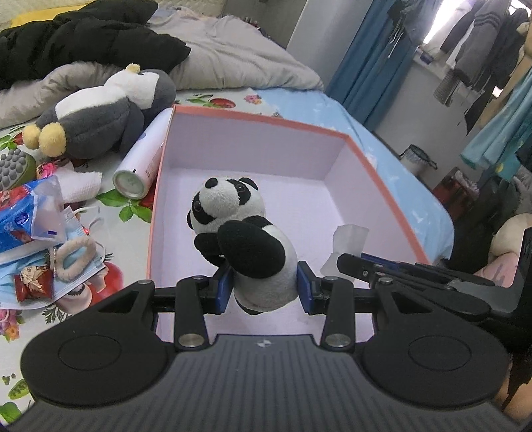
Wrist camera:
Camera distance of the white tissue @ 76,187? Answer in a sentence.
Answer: The camera is 27.7 cm from the white tissue @ 76,187.
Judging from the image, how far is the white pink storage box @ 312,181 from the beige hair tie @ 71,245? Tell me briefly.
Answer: Close to 42.8 cm.
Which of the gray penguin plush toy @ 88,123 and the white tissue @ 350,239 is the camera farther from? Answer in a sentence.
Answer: The gray penguin plush toy is the farther one.
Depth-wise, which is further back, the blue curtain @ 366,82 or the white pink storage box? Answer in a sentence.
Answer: The blue curtain is more distant.
